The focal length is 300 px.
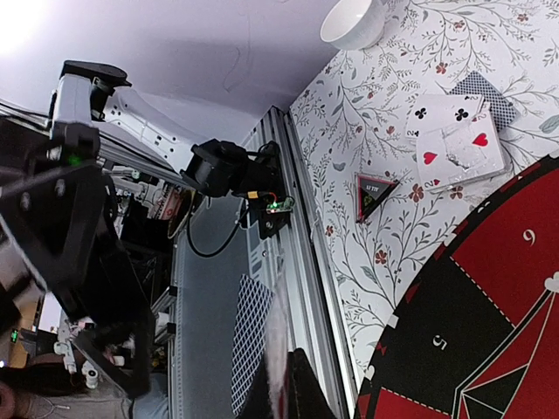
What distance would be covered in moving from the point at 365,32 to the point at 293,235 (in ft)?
1.066

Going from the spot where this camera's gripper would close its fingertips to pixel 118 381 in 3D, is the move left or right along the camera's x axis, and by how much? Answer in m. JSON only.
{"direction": "left", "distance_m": 0.097}

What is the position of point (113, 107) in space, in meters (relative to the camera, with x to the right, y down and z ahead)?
(-0.278, -0.167, 0.425)

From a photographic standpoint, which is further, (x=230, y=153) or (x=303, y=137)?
(x=303, y=137)

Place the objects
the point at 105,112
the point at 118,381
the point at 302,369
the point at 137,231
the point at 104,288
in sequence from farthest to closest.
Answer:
the point at 137,231 > the point at 105,112 > the point at 104,288 > the point at 118,381 > the point at 302,369

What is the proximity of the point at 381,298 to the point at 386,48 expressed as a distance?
0.360 meters

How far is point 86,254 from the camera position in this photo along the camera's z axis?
104mm

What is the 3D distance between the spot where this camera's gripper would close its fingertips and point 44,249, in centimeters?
10.8

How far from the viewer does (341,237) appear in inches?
14.04

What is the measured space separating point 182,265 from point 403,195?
683 millimetres

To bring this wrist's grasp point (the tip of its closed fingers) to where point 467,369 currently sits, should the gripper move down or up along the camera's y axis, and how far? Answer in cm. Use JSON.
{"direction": "down", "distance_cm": 7.8}

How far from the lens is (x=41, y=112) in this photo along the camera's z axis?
54.7cm

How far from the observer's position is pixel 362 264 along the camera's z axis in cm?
31.6

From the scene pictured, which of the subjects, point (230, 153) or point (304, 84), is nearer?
point (230, 153)

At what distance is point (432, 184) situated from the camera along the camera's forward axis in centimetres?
25.8

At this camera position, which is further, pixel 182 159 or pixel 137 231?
pixel 137 231

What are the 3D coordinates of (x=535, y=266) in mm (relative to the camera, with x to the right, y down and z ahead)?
(195, 45, 166)

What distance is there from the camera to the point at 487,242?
208mm

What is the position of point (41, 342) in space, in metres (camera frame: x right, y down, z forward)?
(-2.387, 1.346, 2.087)

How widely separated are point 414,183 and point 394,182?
0.024m

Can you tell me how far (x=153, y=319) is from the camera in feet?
0.625

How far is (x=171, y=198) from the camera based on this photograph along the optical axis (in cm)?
89.3

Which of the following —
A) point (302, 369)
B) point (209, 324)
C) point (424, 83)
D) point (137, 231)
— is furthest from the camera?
point (137, 231)

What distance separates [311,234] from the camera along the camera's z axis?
0.405 meters

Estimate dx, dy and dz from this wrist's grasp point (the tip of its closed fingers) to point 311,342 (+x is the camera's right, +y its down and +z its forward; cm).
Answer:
(3.6, 11.2, 24.4)

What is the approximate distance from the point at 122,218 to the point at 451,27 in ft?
12.498

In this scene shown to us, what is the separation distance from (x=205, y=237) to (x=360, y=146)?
47.5 cm
